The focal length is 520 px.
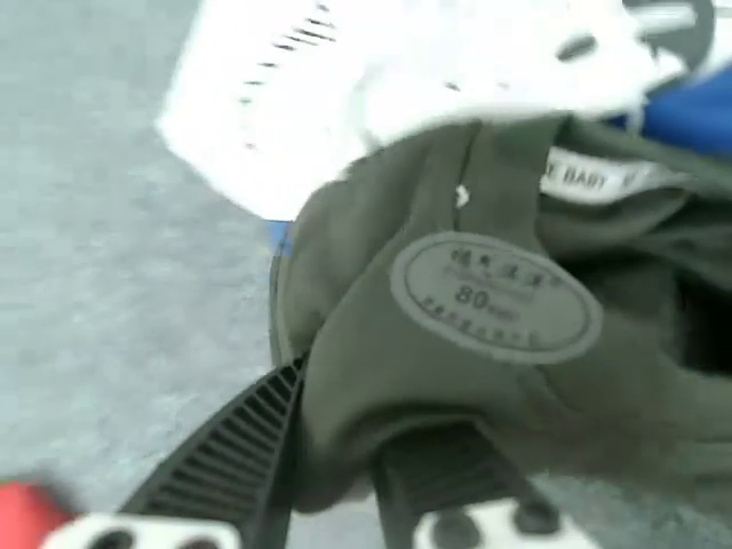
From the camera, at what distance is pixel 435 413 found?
0.10m

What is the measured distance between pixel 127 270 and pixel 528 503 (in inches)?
9.28

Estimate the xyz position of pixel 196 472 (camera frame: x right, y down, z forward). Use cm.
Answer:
(-2.9, 3.4, 8.8)

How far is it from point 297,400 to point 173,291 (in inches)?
6.50

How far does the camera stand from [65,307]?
26.7cm

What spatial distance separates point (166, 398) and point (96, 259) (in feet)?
0.26

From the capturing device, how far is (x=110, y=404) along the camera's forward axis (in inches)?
10.25

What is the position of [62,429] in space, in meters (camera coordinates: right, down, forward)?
(-0.155, 0.079, 0.265)

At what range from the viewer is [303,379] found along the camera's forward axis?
0.12 m

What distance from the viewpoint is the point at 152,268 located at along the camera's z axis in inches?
10.17

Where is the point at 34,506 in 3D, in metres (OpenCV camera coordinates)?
(-0.165, 0.115, 0.257)

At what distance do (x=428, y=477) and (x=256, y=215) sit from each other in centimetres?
18.5

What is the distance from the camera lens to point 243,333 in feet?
0.82

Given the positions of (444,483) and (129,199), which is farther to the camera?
(129,199)

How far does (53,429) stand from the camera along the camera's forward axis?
0.874ft

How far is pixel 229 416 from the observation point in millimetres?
104

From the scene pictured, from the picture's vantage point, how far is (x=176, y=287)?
25.6 cm

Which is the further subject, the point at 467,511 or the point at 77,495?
the point at 77,495

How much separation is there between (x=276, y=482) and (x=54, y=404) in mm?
229
